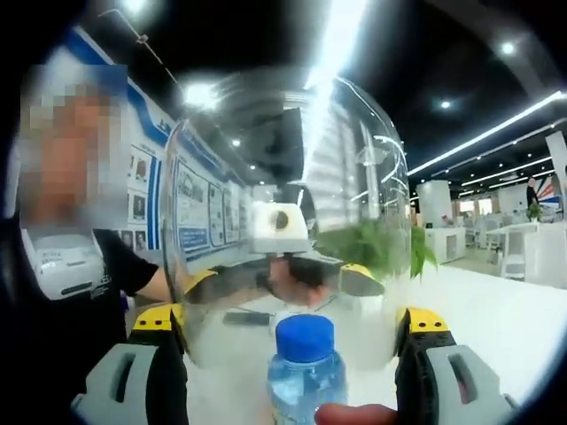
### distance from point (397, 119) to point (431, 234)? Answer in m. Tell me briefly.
roughly 2.42 metres

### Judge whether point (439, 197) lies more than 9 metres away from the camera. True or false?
false

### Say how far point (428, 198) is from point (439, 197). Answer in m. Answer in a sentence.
I'd say 0.40 metres.

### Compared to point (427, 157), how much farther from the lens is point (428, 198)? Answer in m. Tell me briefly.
Estimated 1.36 metres.

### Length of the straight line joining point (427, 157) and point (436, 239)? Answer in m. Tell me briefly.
1.83 metres or so.

